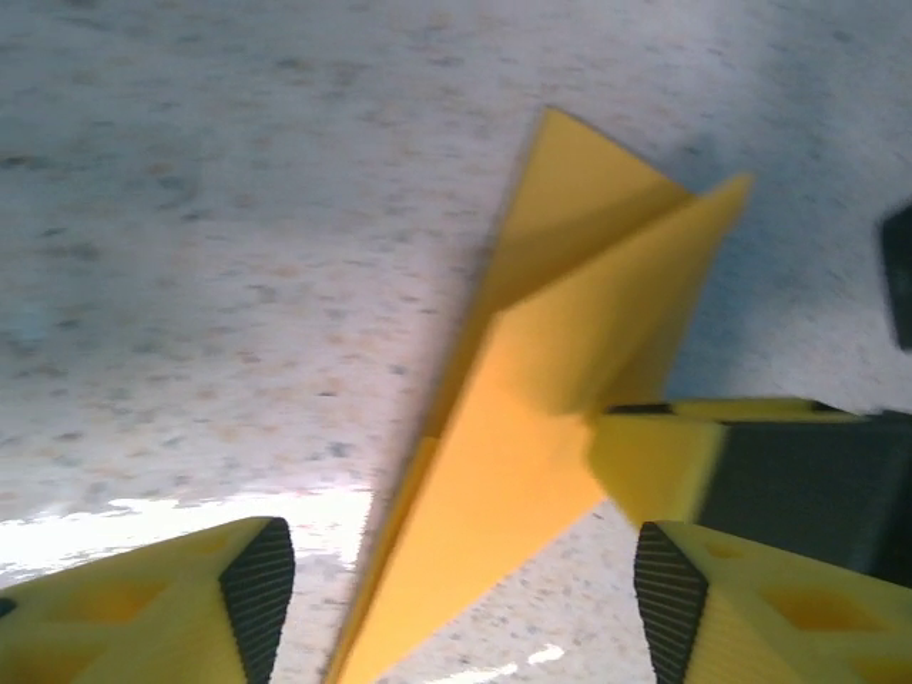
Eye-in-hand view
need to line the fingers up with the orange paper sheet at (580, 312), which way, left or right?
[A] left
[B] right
B
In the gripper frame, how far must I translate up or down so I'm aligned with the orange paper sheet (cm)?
0.8 centimetres up
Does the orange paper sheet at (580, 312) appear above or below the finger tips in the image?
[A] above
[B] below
A
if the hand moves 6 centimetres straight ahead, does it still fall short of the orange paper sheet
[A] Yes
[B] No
A
